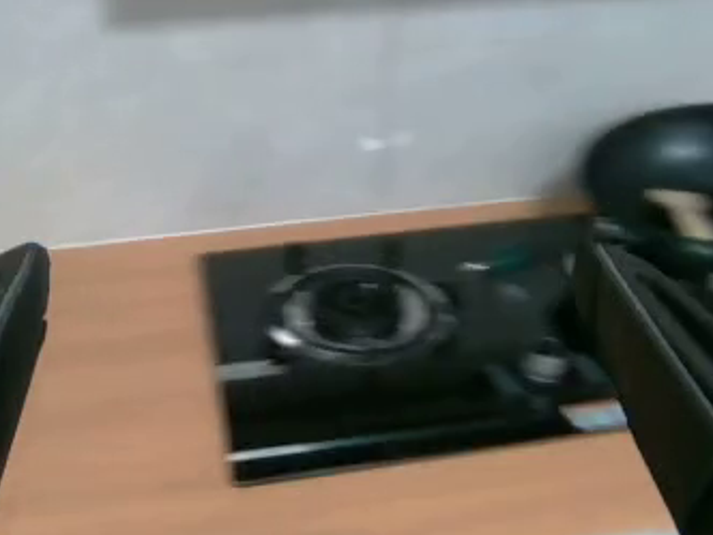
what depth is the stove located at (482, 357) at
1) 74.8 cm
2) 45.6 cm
1) 74.8 cm
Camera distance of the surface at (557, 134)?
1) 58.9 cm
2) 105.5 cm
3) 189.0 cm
2) 105.5 cm
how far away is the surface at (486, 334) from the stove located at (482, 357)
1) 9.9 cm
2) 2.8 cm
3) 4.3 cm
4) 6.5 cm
3) 4.3 cm
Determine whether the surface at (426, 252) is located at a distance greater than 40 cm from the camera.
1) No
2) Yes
2) Yes
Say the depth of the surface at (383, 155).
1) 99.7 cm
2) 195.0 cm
1) 99.7 cm
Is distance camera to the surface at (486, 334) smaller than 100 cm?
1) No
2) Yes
2) Yes
